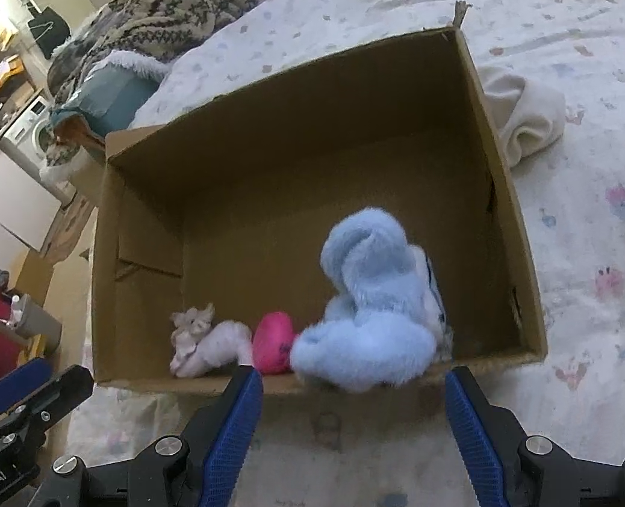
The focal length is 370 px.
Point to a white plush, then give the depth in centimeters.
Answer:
(208, 339), 27.4 centimeters

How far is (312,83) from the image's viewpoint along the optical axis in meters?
0.22

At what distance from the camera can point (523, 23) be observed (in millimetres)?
427

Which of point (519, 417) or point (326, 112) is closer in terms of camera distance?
point (519, 417)

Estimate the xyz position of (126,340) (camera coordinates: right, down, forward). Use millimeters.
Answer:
(-149, 66, 263)

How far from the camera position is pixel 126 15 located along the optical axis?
69.8 centimetres

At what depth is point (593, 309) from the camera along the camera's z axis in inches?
7.68

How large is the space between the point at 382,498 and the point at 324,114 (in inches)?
10.08

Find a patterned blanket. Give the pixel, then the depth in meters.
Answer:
(160,13), 0.697 meters

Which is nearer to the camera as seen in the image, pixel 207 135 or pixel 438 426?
pixel 438 426

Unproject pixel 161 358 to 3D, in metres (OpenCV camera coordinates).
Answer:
(-0.132, 0.087, 0.293)

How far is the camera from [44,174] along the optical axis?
81.5cm

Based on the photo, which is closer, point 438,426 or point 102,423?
point 438,426

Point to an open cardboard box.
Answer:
(298, 115)

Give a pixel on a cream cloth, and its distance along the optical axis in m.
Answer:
(524, 109), 0.239 m

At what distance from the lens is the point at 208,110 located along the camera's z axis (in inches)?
9.30

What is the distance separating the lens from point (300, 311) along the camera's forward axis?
278 mm

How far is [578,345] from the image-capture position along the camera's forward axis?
0.19 meters

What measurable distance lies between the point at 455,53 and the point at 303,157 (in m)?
0.16

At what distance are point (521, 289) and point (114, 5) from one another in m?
1.20

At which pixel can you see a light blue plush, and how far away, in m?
(368, 315), 0.154 m

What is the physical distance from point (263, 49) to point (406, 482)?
29.40 inches
